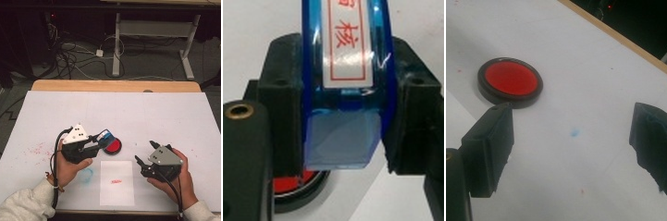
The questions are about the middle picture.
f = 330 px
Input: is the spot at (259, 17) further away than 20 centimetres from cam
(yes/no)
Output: yes
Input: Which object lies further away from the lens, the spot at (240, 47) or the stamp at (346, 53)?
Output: the spot at (240, 47)
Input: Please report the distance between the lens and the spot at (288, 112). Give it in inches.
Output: roughly 3.3 inches
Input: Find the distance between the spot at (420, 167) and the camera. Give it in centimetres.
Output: roughly 9.4 centimetres
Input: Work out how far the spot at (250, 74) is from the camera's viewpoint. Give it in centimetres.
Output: roughly 26.3 centimetres
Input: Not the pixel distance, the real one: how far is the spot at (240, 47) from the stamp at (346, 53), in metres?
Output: roughly 0.216 metres
